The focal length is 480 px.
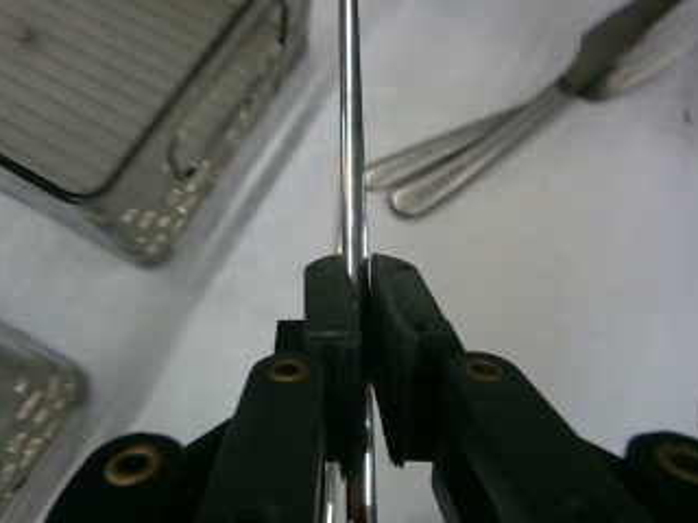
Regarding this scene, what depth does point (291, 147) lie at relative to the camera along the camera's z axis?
235 millimetres

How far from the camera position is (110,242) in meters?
0.183

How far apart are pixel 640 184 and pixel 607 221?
1.20 inches

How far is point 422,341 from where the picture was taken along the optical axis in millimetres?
71

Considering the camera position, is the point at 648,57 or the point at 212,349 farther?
the point at 648,57

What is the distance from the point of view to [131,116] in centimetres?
22.8

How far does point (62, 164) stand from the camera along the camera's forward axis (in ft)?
0.709

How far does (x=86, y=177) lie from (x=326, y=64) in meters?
0.135

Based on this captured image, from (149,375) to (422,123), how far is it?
180 mm

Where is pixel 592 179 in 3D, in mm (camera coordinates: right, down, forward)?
(124, -42, 250)

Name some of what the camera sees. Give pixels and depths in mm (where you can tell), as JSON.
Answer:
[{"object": "utensil handles", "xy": [467, 164], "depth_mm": 241}, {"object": "rod", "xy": [352, 153]}]

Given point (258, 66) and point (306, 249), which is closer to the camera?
point (258, 66)

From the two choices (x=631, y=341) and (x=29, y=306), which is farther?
(x=631, y=341)

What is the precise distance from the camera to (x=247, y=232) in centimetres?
21.9

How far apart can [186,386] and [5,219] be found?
0.115m

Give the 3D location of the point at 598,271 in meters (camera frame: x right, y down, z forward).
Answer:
(0.119, 0.005, 0.235)

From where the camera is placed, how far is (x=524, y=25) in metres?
0.276

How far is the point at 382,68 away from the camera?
256mm
